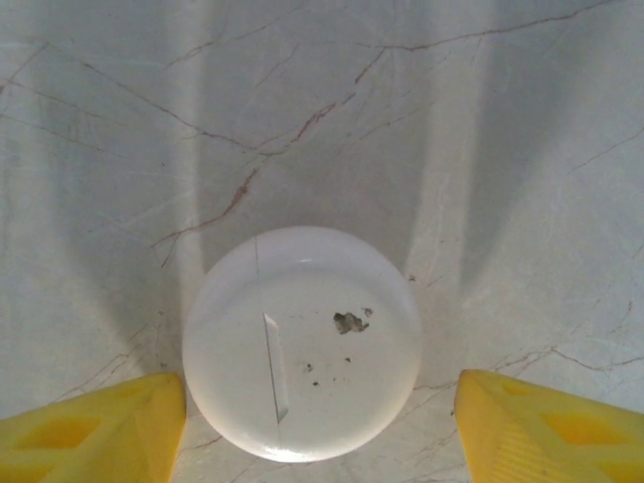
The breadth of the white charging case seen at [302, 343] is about 4.8 centimetres.
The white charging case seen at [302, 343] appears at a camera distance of 7.4 centimetres.
